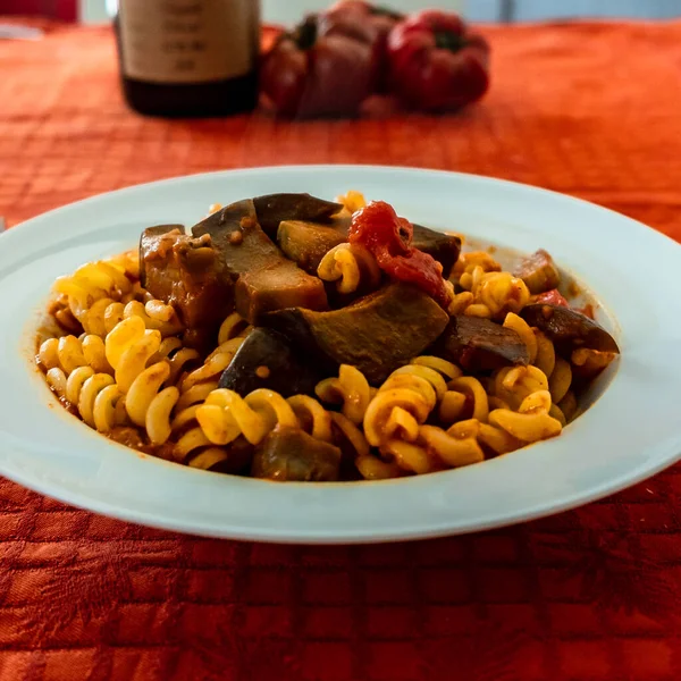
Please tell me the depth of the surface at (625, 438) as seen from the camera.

349 mm.

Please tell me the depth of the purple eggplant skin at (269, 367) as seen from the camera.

372 mm.

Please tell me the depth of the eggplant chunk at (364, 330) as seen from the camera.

383 mm.

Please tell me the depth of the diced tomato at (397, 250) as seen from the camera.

399 mm.

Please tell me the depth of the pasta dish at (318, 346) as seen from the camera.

374 mm.

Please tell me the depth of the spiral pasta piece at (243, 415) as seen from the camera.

357 mm.

